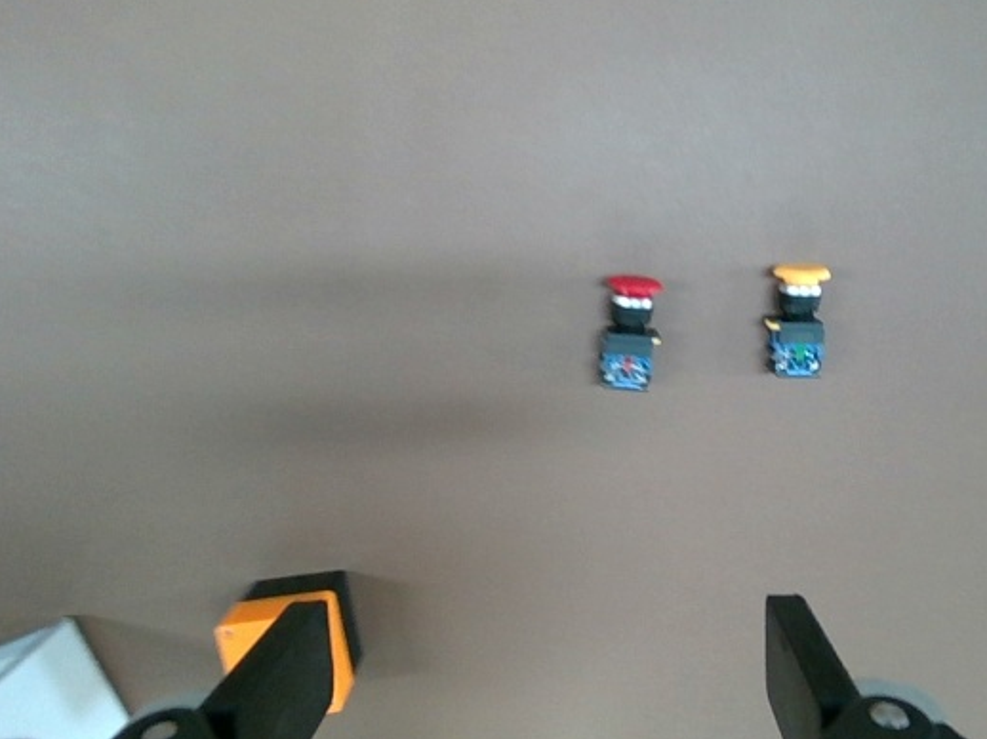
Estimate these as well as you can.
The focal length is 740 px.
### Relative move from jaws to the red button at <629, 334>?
right: 3.7 cm, then up: 2.5 cm, then forward: 35.2 cm

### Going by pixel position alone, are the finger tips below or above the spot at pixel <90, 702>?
above

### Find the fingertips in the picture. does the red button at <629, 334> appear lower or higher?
higher

